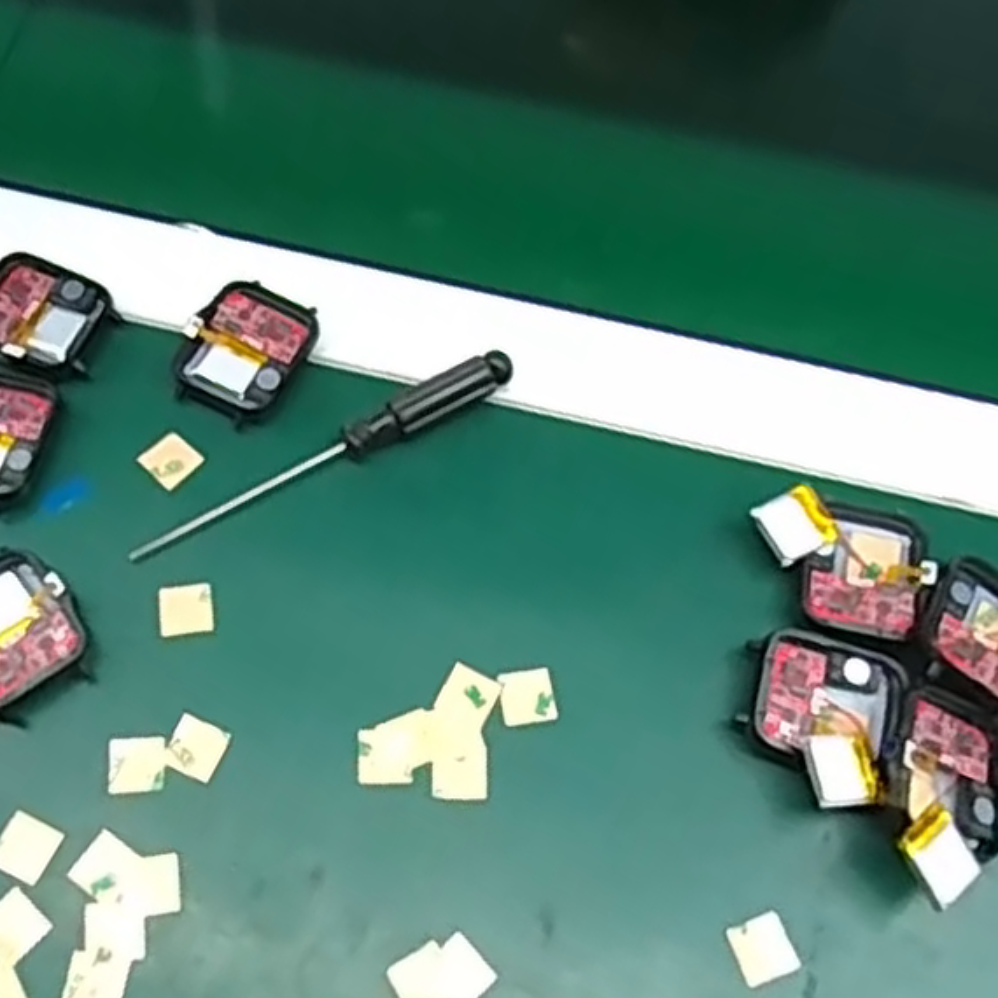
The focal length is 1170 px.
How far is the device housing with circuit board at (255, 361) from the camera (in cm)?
38.4
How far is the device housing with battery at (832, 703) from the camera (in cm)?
33.2
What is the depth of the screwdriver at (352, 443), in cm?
36.7
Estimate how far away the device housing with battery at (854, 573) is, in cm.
35.1
